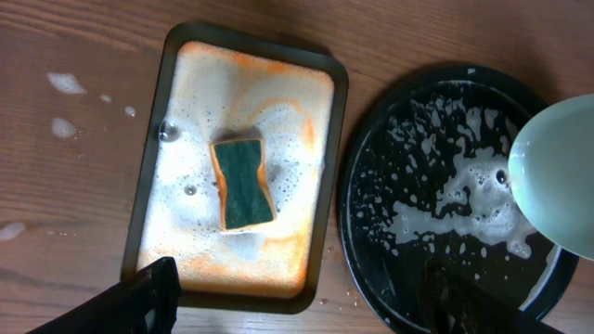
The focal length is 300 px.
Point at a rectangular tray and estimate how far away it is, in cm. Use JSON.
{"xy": [337, 139], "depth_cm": 34.9}
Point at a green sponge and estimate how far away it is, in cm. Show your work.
Pixel: (243, 183)
Edge pixels: (233, 137), (250, 230)
Apparent size = √((250 − 233)² + (230 − 137)²) = 95 px
Actual size ≈ 9.5 cm
Depth = focal length × actual size ÷ apparent size = 300 × 9.5 ÷ 95 = 30.0 cm
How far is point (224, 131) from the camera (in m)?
0.323
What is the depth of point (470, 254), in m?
0.391
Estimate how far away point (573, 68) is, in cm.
44.2
